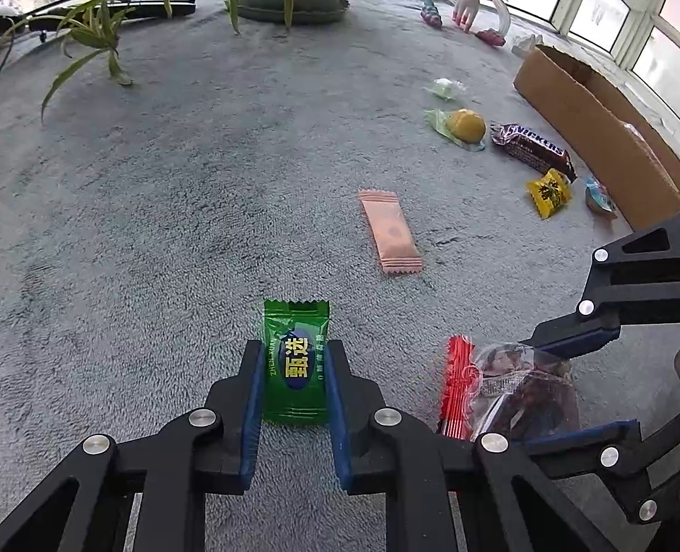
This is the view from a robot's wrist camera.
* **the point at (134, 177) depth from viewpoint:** 16 cm
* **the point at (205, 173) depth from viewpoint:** 17 cm
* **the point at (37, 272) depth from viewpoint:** 12 cm
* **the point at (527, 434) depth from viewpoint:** 11 cm
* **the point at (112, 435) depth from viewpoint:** 10 cm
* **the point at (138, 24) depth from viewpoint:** 27 cm
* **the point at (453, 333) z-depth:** 15 cm
